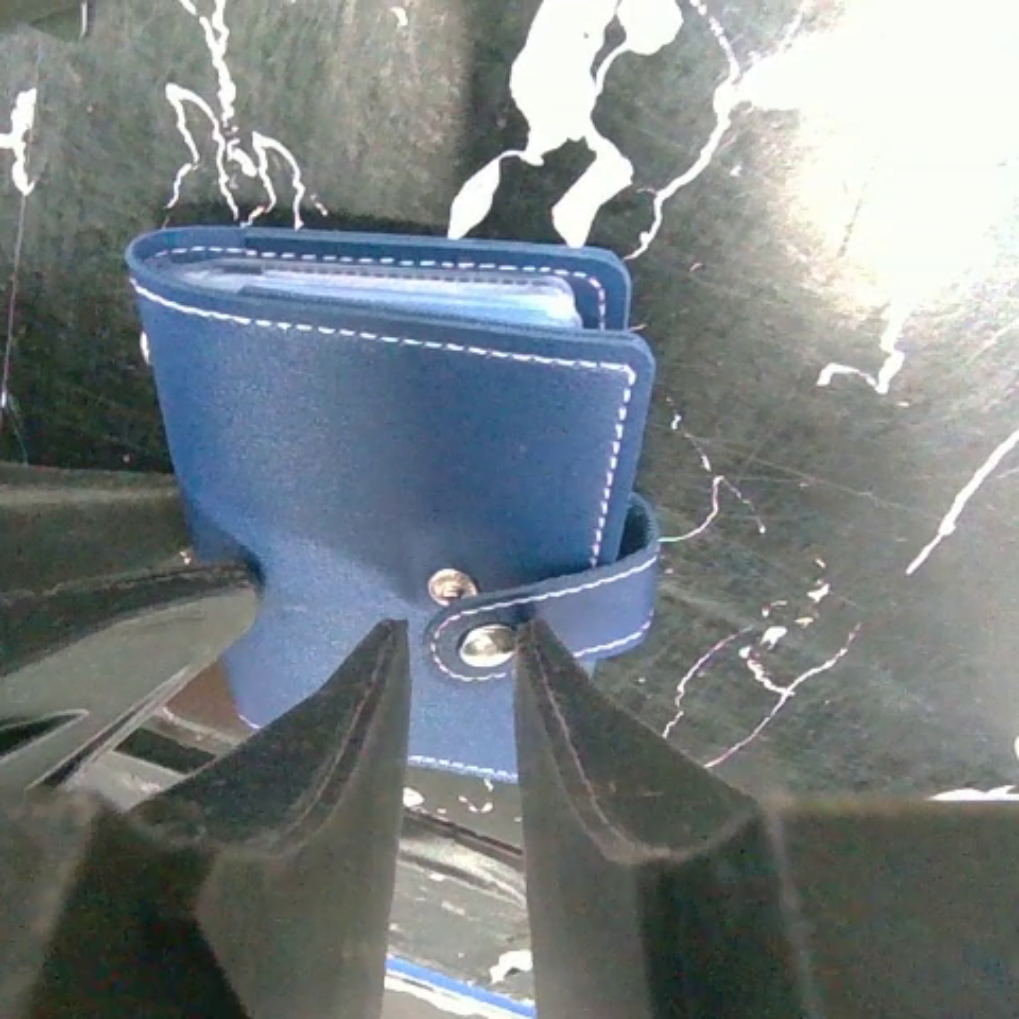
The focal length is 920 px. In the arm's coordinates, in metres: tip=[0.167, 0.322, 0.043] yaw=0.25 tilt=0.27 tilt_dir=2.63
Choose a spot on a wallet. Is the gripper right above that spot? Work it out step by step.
Wallet: at (404, 376)
Spot straight below the gripper: (463, 622)
Error right in the picture ≈ -0.009 m
Error up in the picture ≈ 0.042 m
Picture right, in the arm's axes = (cos(yaw), sin(yaw)) = (cos(0.25), sin(0.25)) = (0.969, 0.247)
Picture up, in the arm's axes = (-sin(yaw), cos(yaw)) = (-0.247, 0.969)
Move = error right × picture right + error up × picture up = -0.009 × (0.969, 0.247) + 0.042 × (-0.247, 0.969) = (-0.019, 0.038) m
New position = tip + move = (0.167, 0.322) + (-0.019, 0.038) = (0.148, 0.360) m
Length of the move = √((-0.019)² + 0.038²) = 0.042 m
Lined up (within 0.02 m)? 0.042 ≥ 0.02, so no
